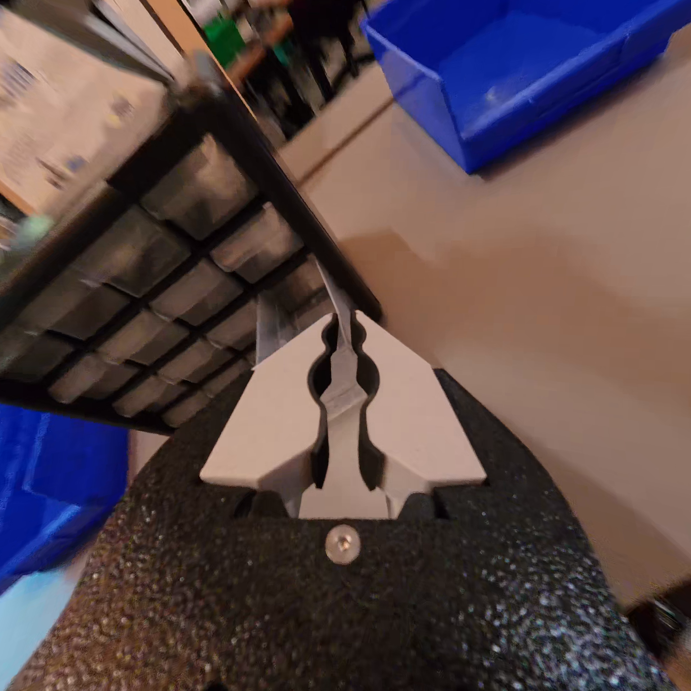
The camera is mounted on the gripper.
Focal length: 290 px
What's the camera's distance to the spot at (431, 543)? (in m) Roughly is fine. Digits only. 0.05
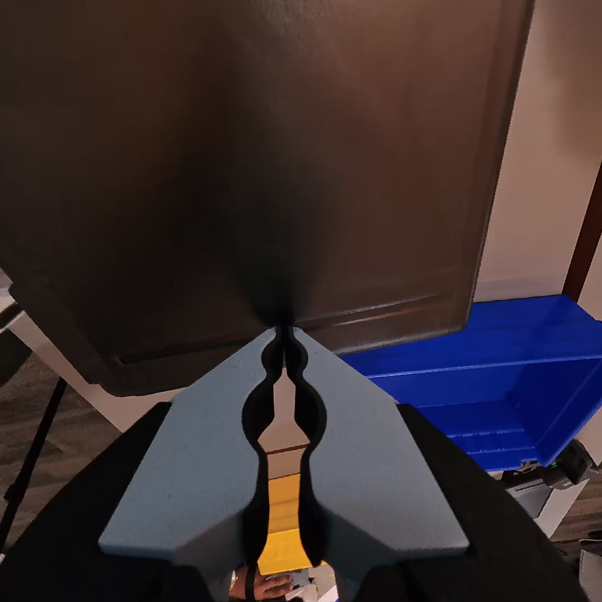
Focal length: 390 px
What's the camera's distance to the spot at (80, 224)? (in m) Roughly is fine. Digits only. 0.12
